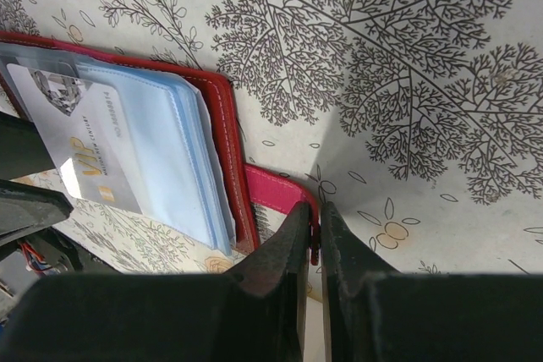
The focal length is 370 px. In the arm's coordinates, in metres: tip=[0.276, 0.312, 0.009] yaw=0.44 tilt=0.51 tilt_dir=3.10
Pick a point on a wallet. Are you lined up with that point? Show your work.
Wallet: at (255, 186)
Going straight down, the gripper lands at: (320, 200)
Gap right in the image ≈ -0.030 m
Gap up in the image ≈ -0.001 m
Image right, in the arm's axes = (cos(yaw), sin(yaw)) = (cos(0.44), sin(0.44)) = (0.905, 0.426)
Image up, in the arm's axes = (-sin(yaw), cos(yaw)) = (-0.426, 0.905)
Move = gap right × image right + gap up × image up = -0.030 × (0.905, 0.426) + (-0.001) × (-0.426, 0.905) = (-0.027, -0.014) m
Target = tip + move = (0.276, 0.312) + (-0.027, -0.014) = (0.249, 0.298) m
Length of the move = √((-0.027)² + (-0.014)²) = 0.030 m
Lined up (within 0.02 m)? 0.030 ≥ 0.02, so no
